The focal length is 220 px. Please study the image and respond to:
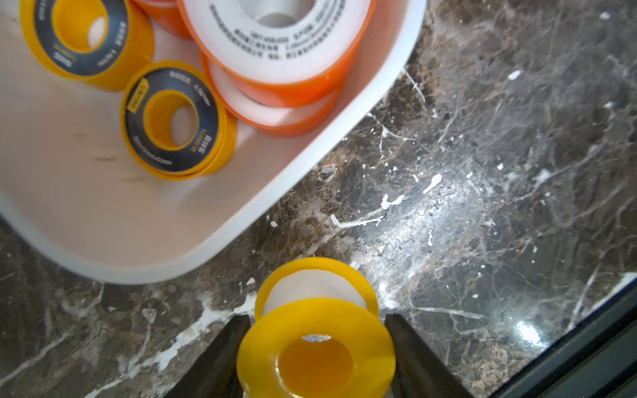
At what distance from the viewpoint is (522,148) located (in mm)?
134

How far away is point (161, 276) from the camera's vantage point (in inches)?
2.98

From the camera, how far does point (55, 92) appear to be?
11.7 cm

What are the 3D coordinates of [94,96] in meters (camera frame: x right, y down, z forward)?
(-0.127, -0.055, 0.128)

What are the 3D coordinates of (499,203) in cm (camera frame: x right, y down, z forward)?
(11.4, 0.3, 13.8)

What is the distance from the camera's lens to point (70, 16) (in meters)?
0.118

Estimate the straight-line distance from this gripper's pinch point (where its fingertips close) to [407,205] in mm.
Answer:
85

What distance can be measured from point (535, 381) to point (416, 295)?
96 millimetres

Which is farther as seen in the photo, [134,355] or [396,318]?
[134,355]

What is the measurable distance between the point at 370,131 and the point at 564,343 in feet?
0.592

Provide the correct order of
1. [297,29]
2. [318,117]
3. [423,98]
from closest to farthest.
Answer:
[297,29] → [318,117] → [423,98]

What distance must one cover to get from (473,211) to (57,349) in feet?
0.947

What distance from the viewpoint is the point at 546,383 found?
14.7 cm

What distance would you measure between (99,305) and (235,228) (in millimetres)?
151

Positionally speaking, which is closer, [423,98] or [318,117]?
[318,117]

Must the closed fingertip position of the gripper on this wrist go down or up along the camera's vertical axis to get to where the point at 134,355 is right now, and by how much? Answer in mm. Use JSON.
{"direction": "down", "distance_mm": 49}

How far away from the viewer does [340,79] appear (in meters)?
0.094

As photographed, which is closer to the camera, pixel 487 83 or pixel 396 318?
pixel 396 318

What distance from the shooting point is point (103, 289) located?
147 mm

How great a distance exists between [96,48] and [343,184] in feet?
0.479

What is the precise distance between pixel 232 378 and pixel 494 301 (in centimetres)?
15.9

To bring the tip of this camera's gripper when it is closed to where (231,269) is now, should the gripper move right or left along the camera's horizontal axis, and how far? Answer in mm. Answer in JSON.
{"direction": "left", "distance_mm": 55}

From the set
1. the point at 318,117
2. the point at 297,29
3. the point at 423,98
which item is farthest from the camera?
the point at 423,98

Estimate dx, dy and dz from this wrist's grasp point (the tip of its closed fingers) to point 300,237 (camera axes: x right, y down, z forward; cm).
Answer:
(-1.0, -2.7, 4.6)

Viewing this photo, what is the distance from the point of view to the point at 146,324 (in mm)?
149

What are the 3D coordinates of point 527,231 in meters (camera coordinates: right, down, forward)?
(0.132, 0.019, 0.139)

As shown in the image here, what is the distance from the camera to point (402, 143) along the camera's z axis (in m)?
0.135
